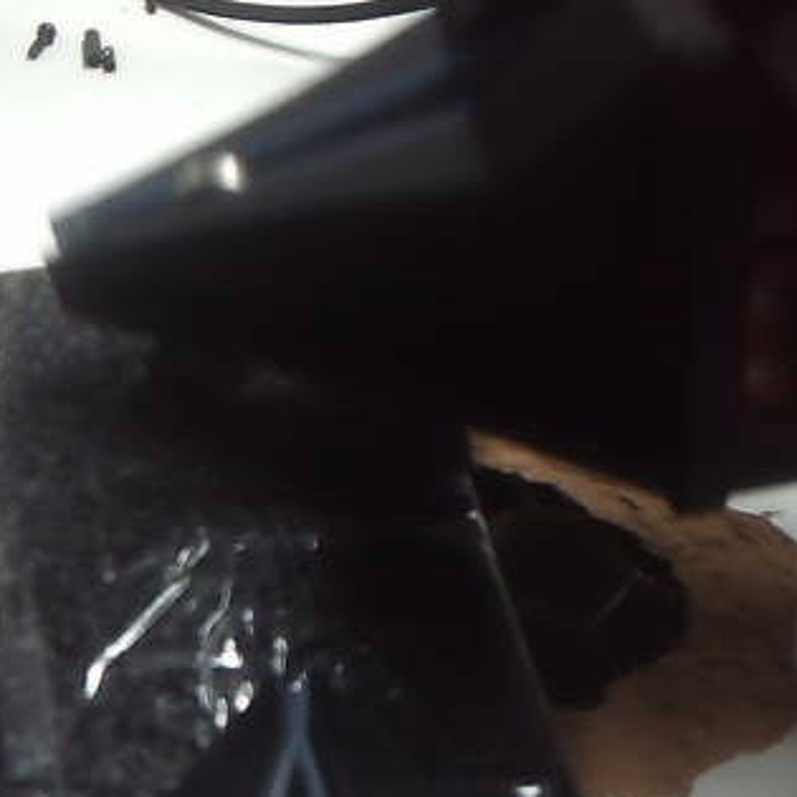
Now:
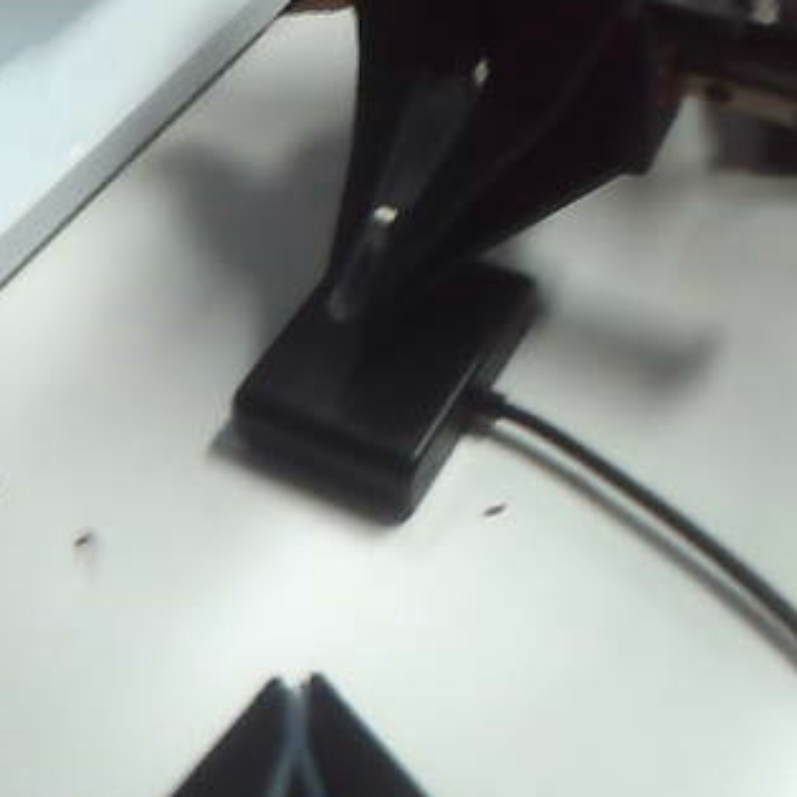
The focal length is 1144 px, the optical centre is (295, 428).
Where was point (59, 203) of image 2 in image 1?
out of view
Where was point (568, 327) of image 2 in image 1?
out of view
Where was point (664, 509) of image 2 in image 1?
out of view
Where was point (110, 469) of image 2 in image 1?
out of view
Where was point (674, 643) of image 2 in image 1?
out of view
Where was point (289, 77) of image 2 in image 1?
out of view
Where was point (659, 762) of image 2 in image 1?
out of view
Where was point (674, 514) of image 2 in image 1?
out of view
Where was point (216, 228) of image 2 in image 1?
out of view
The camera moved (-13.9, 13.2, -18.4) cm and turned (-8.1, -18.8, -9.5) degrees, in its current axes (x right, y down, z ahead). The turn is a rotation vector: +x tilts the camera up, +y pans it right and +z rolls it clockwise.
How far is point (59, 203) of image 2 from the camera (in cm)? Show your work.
Match in image 1: out of view, so can't triangulate
Estimated depth: about 33.6 cm
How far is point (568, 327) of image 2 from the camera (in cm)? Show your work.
Match in image 1: out of view, so can't triangulate
Estimated depth: about 30.4 cm
